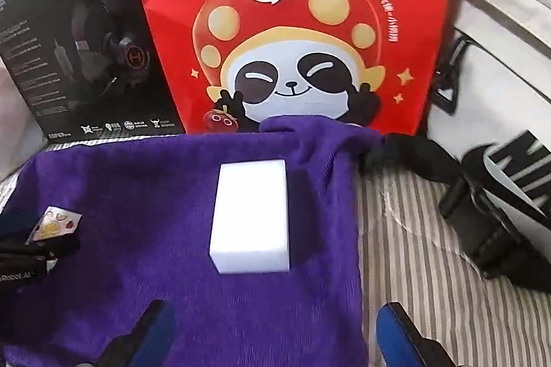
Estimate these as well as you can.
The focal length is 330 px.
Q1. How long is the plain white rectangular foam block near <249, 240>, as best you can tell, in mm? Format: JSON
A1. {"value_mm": 82}

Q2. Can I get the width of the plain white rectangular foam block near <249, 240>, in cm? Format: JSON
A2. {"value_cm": 5.0}

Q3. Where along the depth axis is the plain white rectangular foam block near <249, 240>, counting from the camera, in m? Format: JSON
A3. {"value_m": 0.208}

